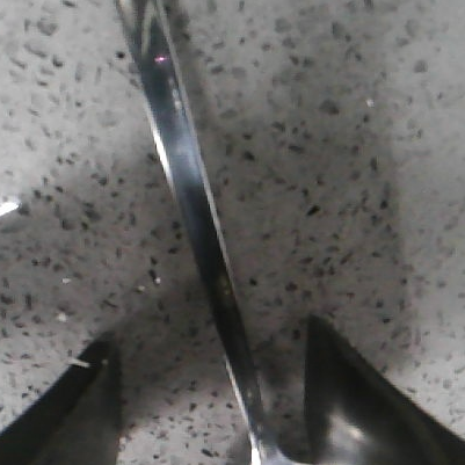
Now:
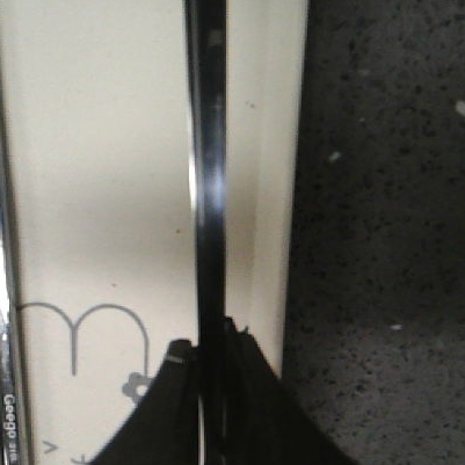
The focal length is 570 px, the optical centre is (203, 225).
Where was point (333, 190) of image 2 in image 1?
out of view
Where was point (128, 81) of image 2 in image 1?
out of view
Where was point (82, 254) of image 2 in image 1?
out of view
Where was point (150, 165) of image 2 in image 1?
out of view
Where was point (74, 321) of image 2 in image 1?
out of view
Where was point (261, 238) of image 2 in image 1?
out of view
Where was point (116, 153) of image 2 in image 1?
out of view
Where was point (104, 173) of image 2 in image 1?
out of view
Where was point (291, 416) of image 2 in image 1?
on the gripper
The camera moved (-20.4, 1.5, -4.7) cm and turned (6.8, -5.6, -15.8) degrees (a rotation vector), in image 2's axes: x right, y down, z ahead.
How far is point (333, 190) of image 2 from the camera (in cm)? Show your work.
Same point in image 1: out of view, so can't triangulate
Estimated depth ≈ 16.6 cm
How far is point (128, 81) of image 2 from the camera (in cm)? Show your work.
Same point in image 1: out of view, so can't triangulate
Estimated depth ≈ 16.0 cm
